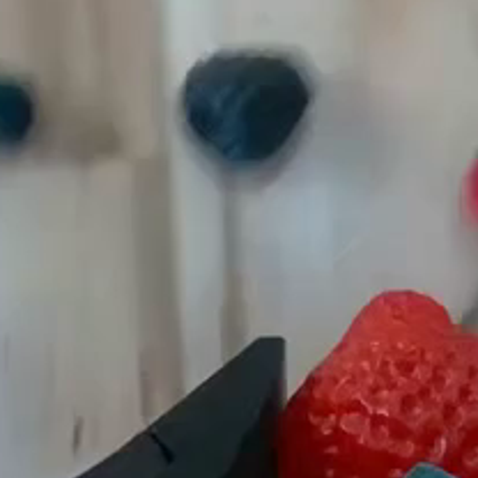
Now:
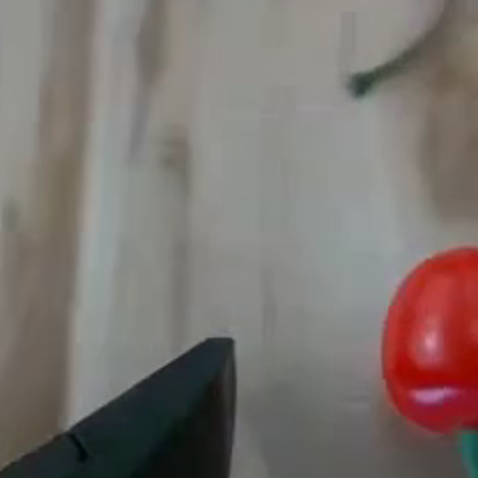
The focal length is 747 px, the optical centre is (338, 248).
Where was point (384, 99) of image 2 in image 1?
hidden
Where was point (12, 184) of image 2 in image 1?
hidden
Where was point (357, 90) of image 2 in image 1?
hidden
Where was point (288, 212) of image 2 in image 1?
hidden
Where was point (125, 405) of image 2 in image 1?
on the gripper
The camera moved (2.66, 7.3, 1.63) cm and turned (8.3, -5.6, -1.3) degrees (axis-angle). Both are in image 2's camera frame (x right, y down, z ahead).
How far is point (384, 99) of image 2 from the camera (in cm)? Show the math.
In image 1: hidden, so can't triangulate
Depth by eye ≈ 13.0 cm
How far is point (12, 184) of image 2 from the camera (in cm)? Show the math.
In image 1: hidden, so can't triangulate
Depth by eye ≈ 12.6 cm
